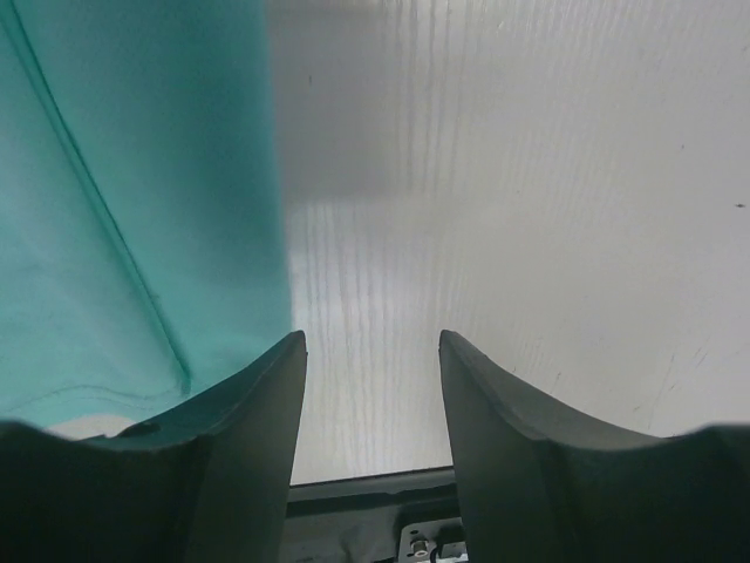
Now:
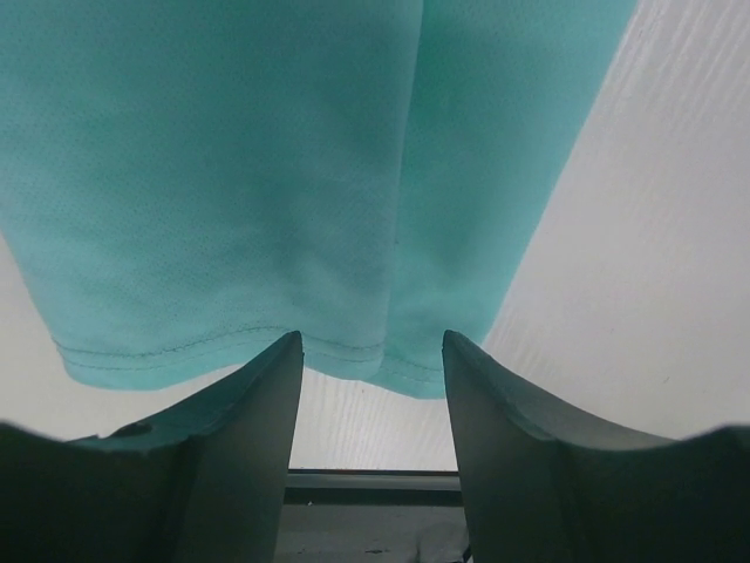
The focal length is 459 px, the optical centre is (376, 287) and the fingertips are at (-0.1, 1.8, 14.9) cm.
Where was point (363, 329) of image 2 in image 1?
[149, 381]
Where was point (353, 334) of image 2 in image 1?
[143, 387]
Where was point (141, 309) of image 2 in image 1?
out of view
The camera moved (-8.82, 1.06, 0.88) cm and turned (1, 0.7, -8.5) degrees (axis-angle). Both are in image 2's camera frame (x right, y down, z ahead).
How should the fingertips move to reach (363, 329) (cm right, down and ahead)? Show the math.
Match in image 1: (149, 381)
Lens distortion: small
Without the rotation = (149, 381) rotated by (-1, -0.7, 8.5) degrees = (129, 355)
Parallax in x = 129 - 363 = -234 px
Pixels from centre = 129 - 376 = -247 px
Depth = (focal length × move right - pixels from centre × move ahead) / parallax = (459 × (-8.82) - (-247) × 0.88) / (-234) = (-4048.38 - (-217.36)) / (-234) = -3831.02 / (-234) = 16.4 cm
Right of the camera = (x - centre x) × depth / focal length = (363 - 376) × 16.4 / 459 = -0.5 cm
Down from the camera = (y - centre y) × depth / focal length = (329 - 287) × 16.4 / 459 = 1.5 cm
From the fingertips = (right, down, depth) - fingertips = (-0.5, 1.5, 16.4) - (-0.1, 1.8, 14.9) = (-0.4, -0.3, 1.5) cm
Between the fingers? maybe
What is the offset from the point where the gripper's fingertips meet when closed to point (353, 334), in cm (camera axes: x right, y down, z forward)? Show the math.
Match in image 1: (143, 387)
Lens distortion: small
Without the rotation = (143, 387) rotated by (-1, -0.7, 8.5) degrees = (122, 360)
Parallax in x = 122 - 353 = -231 px
Pixels from centre = 122 - 376 = -254 px
Depth = (focal length × move right - pixels from centre × move ahead) / parallax = (459 × (-8.82) - (-254) × 0.88) / (-231) = (-4048.38 - (-223.52)) / (-231) = -3824.86 / (-231) = 16.6 cm
Right of the camera = (x - centre x) × depth / focal length = (353 - 376) × 16.6 / 459 = -0.8 cm
Down from the camera = (y - centre y) × depth / focal length = (334 - 287) × 16.6 / 459 = 1.7 cm
From the fingertips = (right, down, depth) - fingertips = (-0.8, 1.7, 16.6) - (-0.1, 1.8, 14.9) = (-0.7, -0.1, 1.7) cm
Between the fingers? maybe
